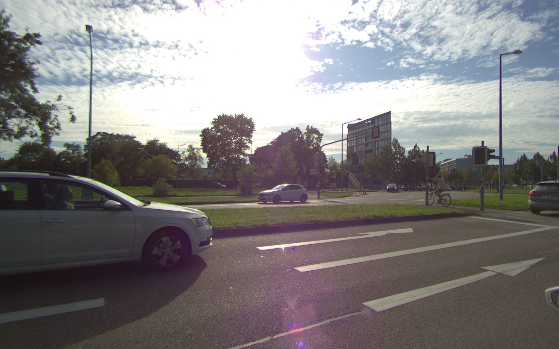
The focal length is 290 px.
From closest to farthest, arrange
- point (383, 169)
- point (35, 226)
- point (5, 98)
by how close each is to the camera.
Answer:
point (35, 226), point (5, 98), point (383, 169)

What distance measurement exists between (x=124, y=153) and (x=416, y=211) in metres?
82.3

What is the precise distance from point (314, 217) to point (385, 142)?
242ft

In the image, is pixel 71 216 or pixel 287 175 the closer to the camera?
pixel 71 216

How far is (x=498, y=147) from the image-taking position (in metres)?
18.9

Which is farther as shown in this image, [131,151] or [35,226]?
[131,151]

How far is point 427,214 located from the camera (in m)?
11.2

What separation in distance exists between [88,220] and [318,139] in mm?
71096

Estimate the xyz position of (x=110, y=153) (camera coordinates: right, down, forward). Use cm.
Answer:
(-4735, -617, 7913)

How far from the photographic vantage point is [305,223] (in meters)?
8.39

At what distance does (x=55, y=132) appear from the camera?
19.4 m

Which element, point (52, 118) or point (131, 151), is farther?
point (131, 151)

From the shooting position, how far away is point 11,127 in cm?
1690

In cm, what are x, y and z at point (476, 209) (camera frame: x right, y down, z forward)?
(959, 156, 1412)

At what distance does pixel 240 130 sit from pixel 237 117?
16.7 feet

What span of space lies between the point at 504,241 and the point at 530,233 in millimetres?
1948

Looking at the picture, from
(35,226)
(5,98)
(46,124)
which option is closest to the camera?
(35,226)

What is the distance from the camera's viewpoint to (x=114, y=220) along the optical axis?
4.09m

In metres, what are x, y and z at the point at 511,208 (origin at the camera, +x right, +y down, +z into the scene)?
(12.06, 1.60, 15.04)

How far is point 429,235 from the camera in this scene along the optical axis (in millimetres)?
7443

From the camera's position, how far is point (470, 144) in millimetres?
14928

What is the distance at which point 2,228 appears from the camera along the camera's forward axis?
3472 mm

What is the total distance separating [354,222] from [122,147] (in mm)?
81607
